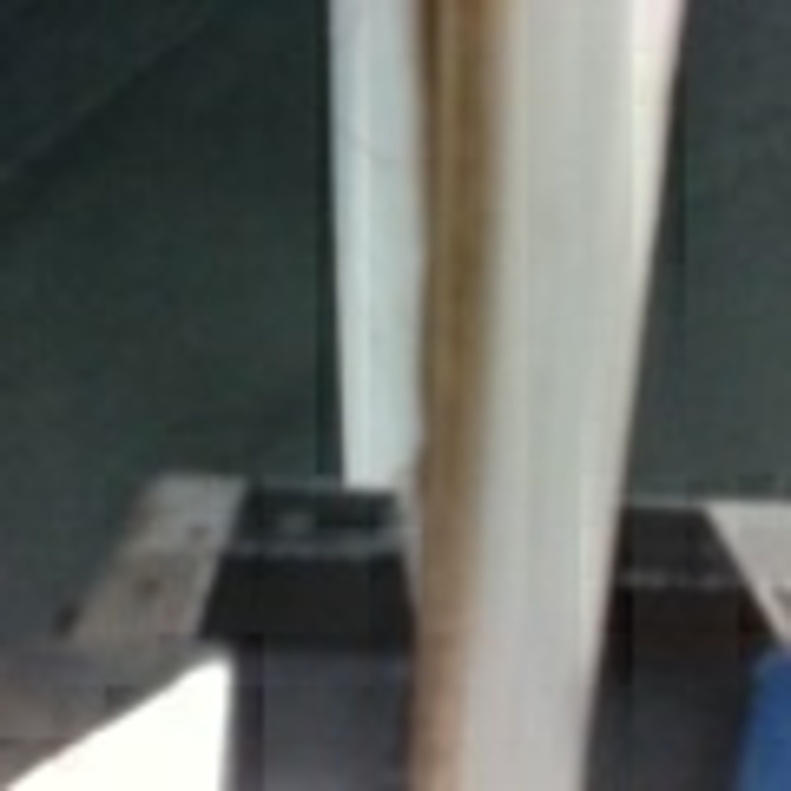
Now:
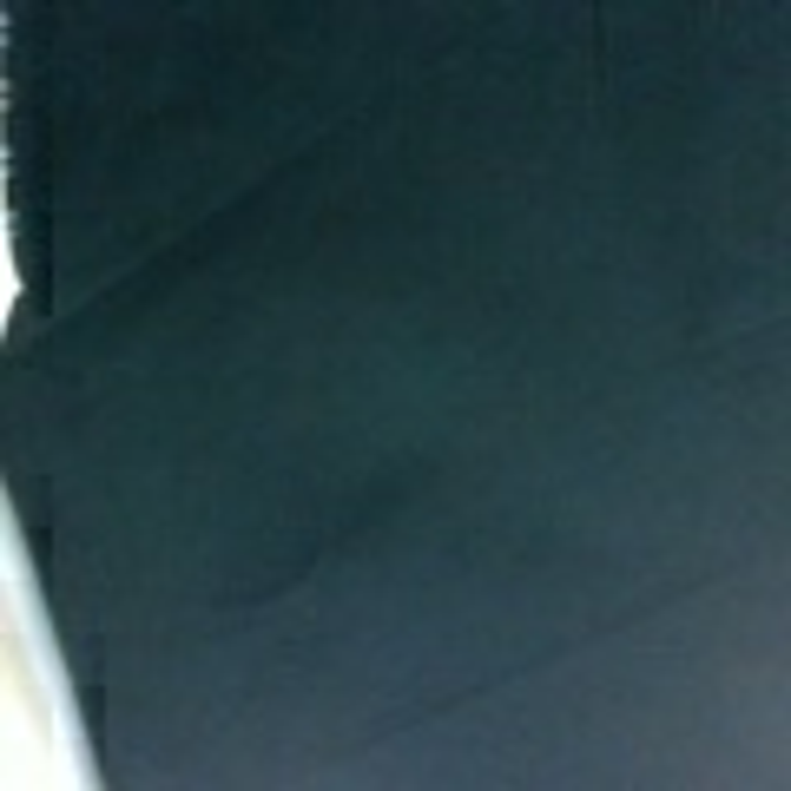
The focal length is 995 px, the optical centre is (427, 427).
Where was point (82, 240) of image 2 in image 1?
out of view
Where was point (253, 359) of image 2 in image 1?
[140, 270]
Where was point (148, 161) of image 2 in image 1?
out of view
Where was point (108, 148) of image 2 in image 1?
out of view
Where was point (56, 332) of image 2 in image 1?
out of view
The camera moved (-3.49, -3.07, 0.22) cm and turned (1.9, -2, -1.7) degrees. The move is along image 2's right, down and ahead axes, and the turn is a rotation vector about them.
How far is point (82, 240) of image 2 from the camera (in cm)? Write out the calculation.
In image 1: out of view, so can't triangulate
Depth ≈ 46.4 cm
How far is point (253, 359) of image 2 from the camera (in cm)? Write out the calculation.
In image 1: (140, 270)
Lens distortion: small
Without the rotation = (140, 270) rotated by (-1.9, 2, 1.7) degrees = (183, 297)
Disparity in x = 183 − 253 = -70 px
Pixels from centre = 183 − 427 = -244 px
Depth = (focal length × move right − pixels from centre × move ahead) / disparity = (995 × (-3.49) − (-244) × 0.22) / (-70) = (-3472.55 − (-53.68)) / (-70) = -3418.87 / (-70) = 48.8 cm
